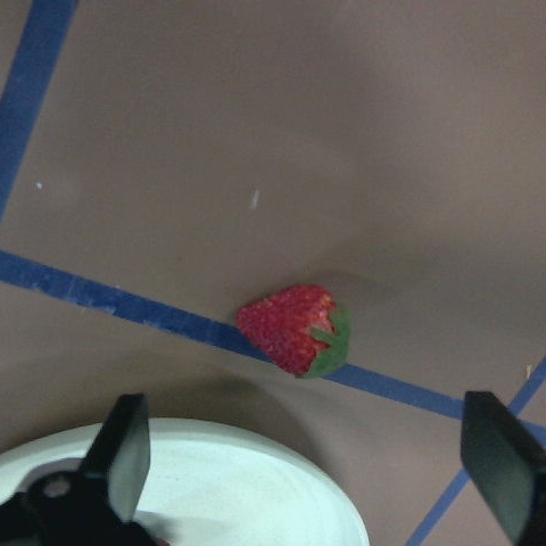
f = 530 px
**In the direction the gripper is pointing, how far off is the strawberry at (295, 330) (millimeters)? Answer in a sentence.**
The approach-axis offset between the TCP and the strawberry at (295, 330) is 12 millimeters.

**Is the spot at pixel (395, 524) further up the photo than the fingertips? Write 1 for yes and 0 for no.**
0.

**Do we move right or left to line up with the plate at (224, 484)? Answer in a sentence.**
With respect to the fingers, the plate at (224, 484) is located on the left.

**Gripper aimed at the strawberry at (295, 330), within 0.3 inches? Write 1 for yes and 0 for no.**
0

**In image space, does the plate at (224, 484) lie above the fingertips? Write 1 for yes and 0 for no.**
0.

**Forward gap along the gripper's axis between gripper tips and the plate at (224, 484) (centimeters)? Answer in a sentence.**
Only counting the approach direction, the plate at (224, 484) is forward of the fingertip plane by 3.9 centimeters.

